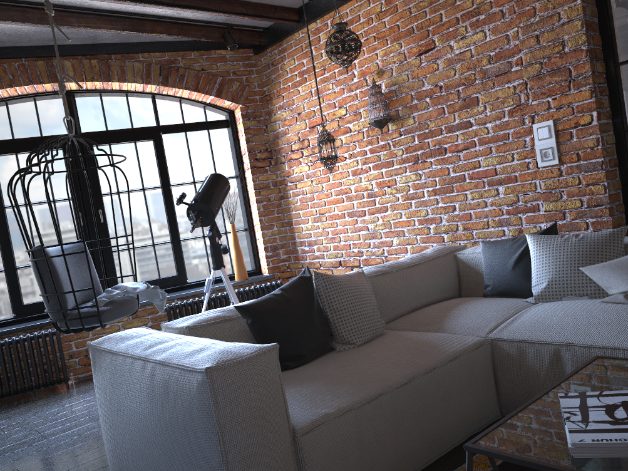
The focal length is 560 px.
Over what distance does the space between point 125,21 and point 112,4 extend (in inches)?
9.2

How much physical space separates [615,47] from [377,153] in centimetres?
173

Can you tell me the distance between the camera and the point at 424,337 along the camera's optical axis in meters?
2.52

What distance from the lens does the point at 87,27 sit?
13.2 ft

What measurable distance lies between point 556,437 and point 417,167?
2.87 m

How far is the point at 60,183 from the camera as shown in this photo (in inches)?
1542

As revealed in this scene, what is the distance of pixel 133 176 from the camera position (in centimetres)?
4087

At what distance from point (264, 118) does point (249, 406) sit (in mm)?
4015

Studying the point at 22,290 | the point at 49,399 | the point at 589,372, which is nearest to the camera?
the point at 589,372

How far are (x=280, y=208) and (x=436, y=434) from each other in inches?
135

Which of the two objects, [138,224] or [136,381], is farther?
[138,224]

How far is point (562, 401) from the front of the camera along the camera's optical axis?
1439mm

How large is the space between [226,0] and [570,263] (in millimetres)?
3076

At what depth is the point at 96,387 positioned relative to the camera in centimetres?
224

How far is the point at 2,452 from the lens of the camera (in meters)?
3.07

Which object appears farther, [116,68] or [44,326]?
[116,68]

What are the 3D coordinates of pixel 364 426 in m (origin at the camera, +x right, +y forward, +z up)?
(0.17, 1.89, -0.65)

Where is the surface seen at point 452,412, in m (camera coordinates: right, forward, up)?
(0.55, 2.19, -0.70)

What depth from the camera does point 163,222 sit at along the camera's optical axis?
41404 millimetres

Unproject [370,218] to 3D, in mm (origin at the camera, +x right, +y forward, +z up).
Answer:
(455, 4440, 132)

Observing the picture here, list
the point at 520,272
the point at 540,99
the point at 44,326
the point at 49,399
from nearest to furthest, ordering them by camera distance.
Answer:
1. the point at 520,272
2. the point at 540,99
3. the point at 49,399
4. the point at 44,326

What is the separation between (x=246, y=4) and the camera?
4307mm

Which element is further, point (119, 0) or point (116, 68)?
point (116, 68)
